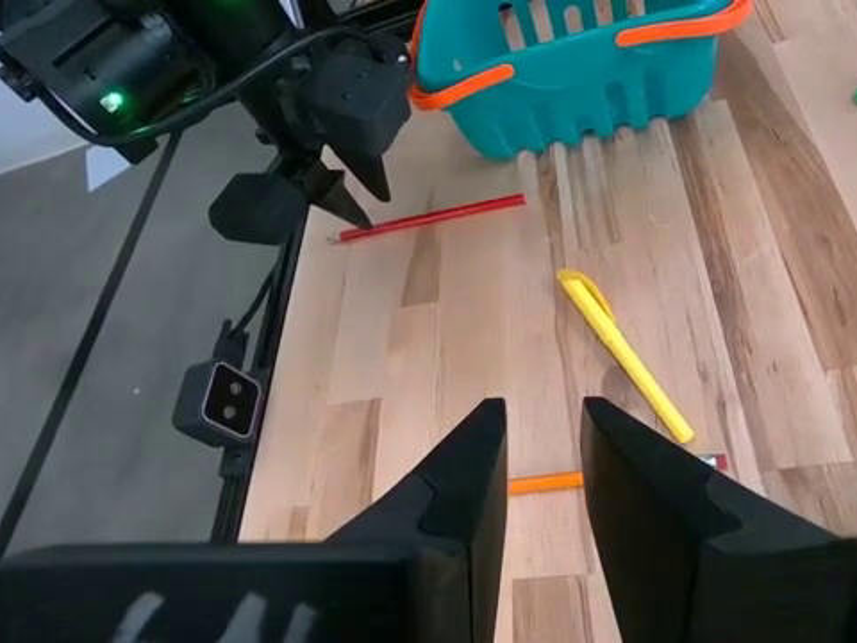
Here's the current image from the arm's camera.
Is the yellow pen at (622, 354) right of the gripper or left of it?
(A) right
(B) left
(A) right
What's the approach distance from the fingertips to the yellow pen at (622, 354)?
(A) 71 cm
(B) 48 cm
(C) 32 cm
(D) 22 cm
(D) 22 cm
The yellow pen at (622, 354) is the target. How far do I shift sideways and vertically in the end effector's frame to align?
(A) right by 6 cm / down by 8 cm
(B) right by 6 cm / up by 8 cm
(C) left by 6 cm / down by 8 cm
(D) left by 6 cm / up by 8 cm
(A) right by 6 cm / down by 8 cm
